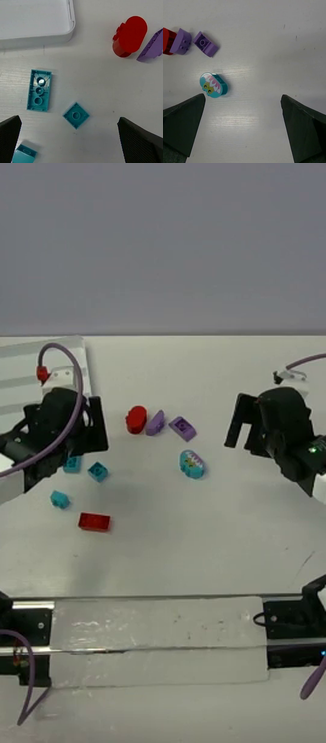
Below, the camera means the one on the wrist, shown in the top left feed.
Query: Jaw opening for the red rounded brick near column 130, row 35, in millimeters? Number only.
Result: 40
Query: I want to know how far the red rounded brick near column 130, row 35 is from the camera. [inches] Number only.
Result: 10.7
